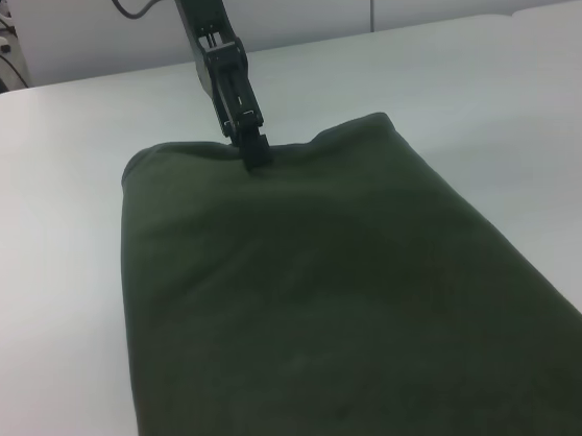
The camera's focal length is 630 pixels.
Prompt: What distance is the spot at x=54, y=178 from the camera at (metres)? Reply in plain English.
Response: Its depth is about 0.491 m.

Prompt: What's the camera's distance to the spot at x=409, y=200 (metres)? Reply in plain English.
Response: Looks like 0.405 m.

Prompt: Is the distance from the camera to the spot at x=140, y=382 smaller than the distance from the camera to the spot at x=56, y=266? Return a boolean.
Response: True

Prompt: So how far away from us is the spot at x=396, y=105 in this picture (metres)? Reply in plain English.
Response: Approximately 0.554 m.

